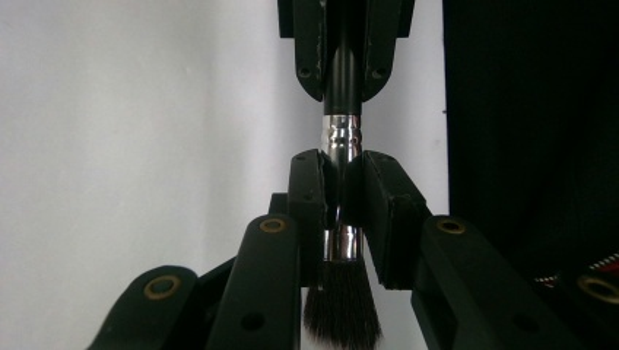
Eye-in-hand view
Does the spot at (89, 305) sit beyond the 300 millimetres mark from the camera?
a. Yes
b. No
b

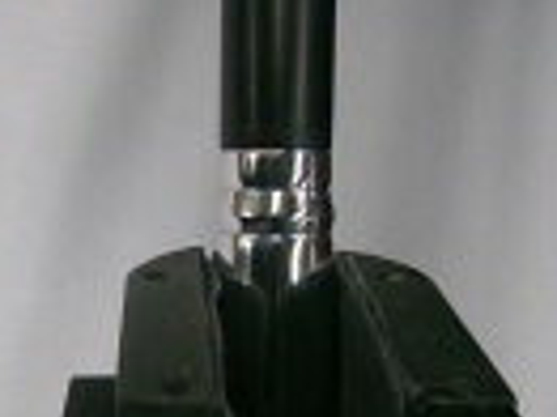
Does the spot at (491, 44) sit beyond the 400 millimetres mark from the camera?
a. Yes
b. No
b

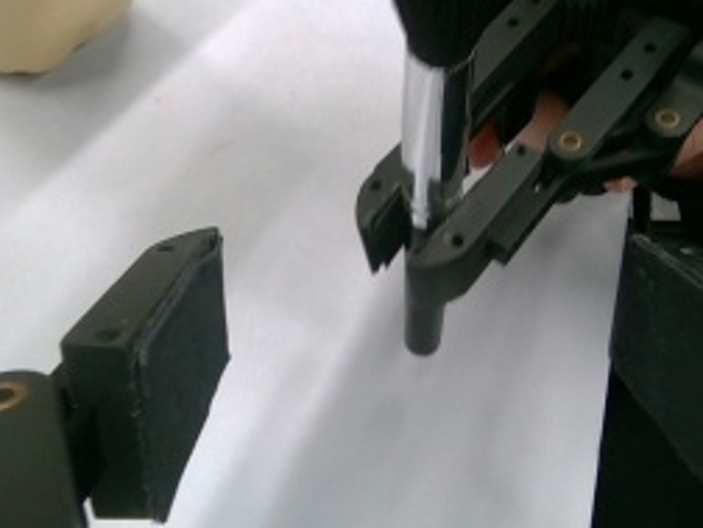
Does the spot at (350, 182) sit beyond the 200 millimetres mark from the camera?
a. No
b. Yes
b

